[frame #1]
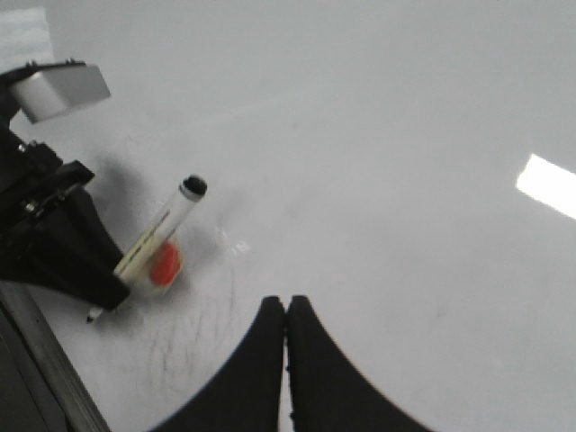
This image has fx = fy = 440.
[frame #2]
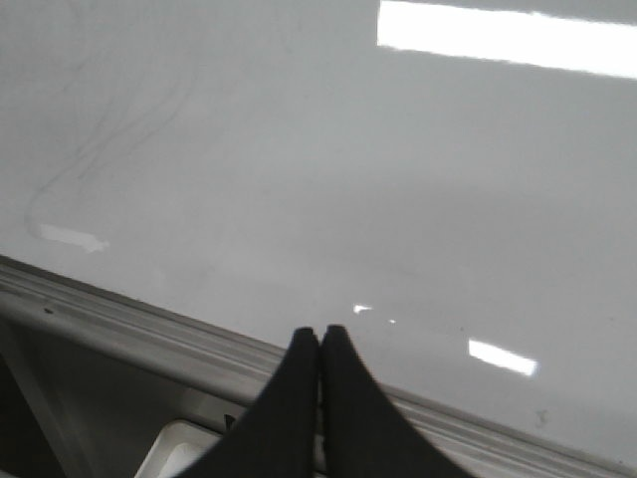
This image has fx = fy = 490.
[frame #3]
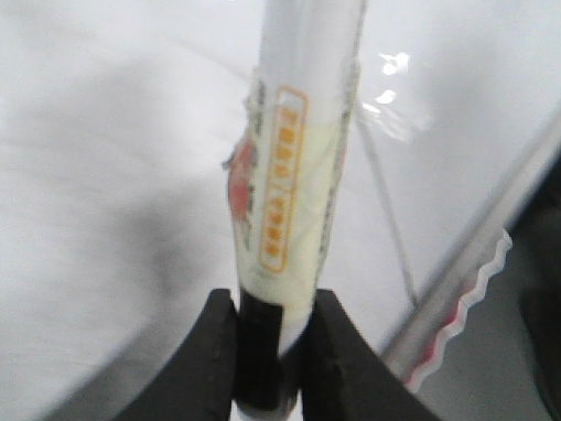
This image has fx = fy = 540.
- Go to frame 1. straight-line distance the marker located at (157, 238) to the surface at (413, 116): 188 mm
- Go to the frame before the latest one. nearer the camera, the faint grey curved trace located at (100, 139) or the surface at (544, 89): the surface at (544, 89)
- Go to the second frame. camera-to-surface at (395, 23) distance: 167 mm
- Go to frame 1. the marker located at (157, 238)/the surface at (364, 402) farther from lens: the marker located at (157, 238)
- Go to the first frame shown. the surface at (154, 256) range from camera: 290 mm
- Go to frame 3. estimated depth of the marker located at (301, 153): 100 mm
